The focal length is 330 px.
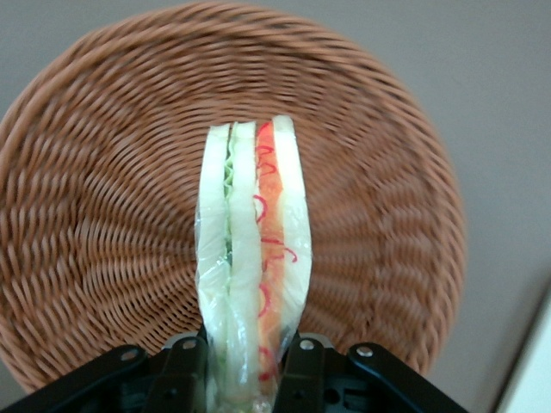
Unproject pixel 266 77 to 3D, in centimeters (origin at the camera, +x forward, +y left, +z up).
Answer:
(21.0, 0.7, 8.4)

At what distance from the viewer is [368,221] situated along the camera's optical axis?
0.24 m

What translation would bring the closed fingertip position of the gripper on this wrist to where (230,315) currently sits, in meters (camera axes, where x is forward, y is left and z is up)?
(-0.037, 0.006, 0.013)

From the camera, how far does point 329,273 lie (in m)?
0.24

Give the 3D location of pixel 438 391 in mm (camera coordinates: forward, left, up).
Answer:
(93, -45, -51)

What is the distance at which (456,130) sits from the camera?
0.815 feet

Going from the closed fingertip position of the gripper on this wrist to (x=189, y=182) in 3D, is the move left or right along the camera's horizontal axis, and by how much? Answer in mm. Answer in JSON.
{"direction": "left", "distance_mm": 50}

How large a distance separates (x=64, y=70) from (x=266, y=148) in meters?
0.12

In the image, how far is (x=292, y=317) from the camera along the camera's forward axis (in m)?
0.13

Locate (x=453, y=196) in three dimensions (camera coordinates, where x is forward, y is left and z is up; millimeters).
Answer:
(193, -102, 8)

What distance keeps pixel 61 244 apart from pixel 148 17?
16.0 centimetres

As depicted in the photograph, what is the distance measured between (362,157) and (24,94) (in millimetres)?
203

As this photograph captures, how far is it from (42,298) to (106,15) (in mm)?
197

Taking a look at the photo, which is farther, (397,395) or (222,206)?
(222,206)

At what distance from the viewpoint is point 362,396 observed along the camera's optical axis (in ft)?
0.34

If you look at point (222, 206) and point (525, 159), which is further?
point (525, 159)

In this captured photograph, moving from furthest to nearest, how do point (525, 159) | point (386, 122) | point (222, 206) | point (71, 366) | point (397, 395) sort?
point (525, 159) → point (71, 366) → point (386, 122) → point (222, 206) → point (397, 395)

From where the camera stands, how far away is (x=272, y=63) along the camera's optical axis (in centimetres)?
19.9

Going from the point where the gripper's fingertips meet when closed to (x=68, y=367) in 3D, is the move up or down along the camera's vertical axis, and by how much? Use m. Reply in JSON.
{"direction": "down", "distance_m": 0.053}

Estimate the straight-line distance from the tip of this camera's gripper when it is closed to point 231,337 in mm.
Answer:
40

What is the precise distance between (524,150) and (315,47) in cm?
18.7

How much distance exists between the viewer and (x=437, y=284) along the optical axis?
203mm

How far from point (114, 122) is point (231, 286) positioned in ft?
0.51

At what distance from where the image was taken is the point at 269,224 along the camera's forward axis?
0.14 meters

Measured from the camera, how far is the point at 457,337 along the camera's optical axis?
10.57 inches

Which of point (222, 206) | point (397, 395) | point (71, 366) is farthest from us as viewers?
point (71, 366)
